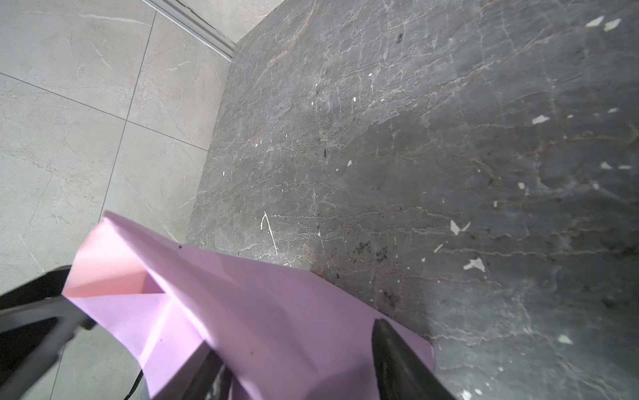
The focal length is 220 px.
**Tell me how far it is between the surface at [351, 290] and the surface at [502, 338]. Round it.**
10 centimetres

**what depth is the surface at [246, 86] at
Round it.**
49 centimetres

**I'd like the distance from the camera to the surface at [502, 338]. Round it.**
13 centimetres

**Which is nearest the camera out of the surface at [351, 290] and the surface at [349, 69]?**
The surface at [351, 290]

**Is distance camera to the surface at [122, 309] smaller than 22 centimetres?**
Yep

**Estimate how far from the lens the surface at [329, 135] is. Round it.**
26 centimetres

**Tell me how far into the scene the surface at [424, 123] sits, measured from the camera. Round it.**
18 centimetres

